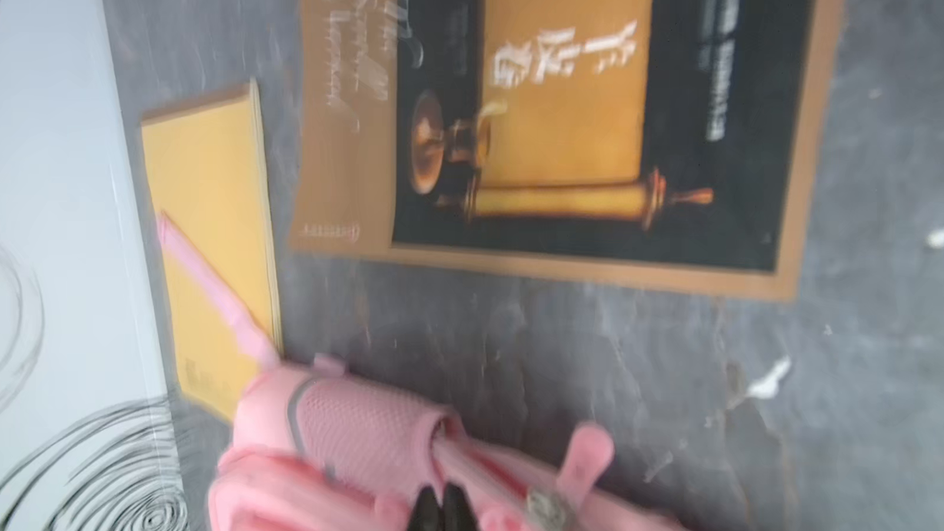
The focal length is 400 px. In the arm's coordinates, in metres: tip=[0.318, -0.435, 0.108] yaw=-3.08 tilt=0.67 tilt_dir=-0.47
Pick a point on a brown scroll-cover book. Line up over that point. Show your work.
Brown scroll-cover book: at (582, 102)
Where the gripper would land: (557, 377)
Error right in the picture ≈ 0.011 m
Error up in the picture ≈ 0.101 m
Picture right, in the arm's axes = (cos(yaw), sin(yaw)) = (cos(-3.08), sin(-3.08)) = (-0.998, -0.062)
Picture up, in the arm's axes = (-sin(yaw), cos(yaw)) = (0.062, -0.998)
Move = error right × picture right + error up × picture up = 0.011 × (-0.998, -0.062) + 0.101 × (0.062, -0.998) = (-0.005, -0.101) m
Goal = tip + move = (0.318, -0.435) + (-0.005, -0.101) = (0.313, -0.536) m
Length of the move = √((-0.005)² + (-0.101)²) = 0.101 m
Already lined up (within 0.02 m)? 0.101 ≥ 0.02, so no
